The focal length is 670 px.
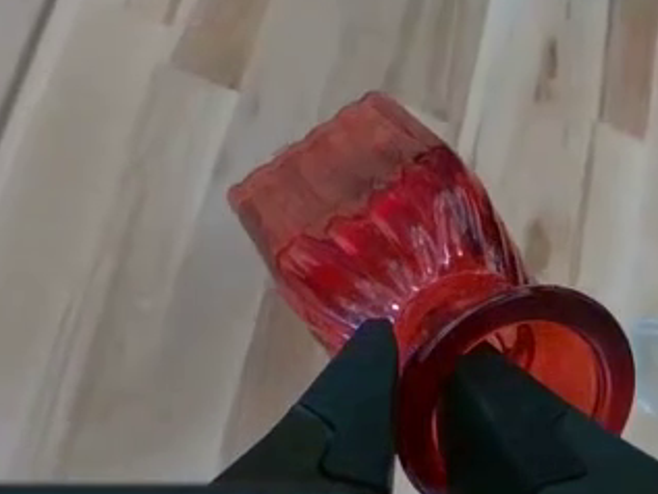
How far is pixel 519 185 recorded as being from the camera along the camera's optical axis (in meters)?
0.41

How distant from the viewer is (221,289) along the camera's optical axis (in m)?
0.34

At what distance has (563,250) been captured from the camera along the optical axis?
0.41m

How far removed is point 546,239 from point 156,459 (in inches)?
9.96

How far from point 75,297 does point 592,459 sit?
0.30 m

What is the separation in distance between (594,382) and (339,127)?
91mm

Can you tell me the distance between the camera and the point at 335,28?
0.39 m

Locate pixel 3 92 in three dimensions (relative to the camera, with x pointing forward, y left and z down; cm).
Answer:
(19.0, 9.1, -4.3)

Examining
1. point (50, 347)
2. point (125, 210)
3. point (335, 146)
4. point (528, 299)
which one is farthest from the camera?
point (125, 210)

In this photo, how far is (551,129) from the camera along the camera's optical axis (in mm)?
423

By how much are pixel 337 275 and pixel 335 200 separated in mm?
21

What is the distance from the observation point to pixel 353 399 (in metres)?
0.08

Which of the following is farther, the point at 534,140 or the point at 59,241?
the point at 534,140

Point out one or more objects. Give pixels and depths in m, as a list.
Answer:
- ribbed red vase (376, 241): 0.122 m

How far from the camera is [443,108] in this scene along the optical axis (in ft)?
1.32

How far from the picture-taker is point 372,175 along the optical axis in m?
0.14

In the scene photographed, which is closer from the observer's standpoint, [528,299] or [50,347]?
[528,299]

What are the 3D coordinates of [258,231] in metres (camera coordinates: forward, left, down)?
(0.151, 0.015, -0.003)
